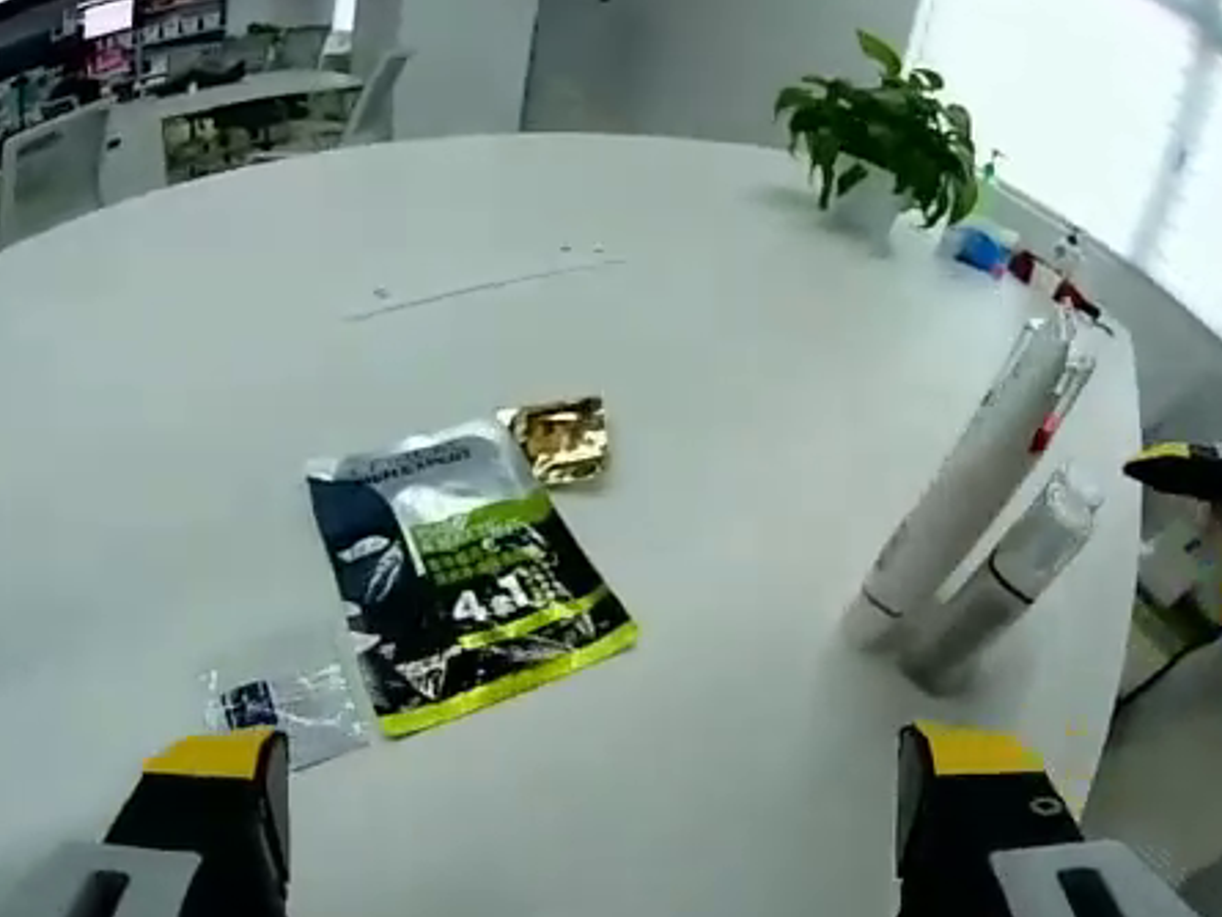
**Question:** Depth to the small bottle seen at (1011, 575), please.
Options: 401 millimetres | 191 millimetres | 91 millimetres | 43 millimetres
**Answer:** 191 millimetres

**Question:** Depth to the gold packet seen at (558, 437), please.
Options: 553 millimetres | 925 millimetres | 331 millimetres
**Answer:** 331 millimetres

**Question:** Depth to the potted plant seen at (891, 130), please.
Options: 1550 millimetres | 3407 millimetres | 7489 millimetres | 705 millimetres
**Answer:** 705 millimetres

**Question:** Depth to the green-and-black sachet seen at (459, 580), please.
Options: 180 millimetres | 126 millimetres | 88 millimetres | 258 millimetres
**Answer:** 258 millimetres

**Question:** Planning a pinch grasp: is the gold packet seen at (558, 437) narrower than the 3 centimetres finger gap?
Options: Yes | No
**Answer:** No

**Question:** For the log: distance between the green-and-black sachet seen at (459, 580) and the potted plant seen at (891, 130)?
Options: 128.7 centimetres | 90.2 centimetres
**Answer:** 90.2 centimetres

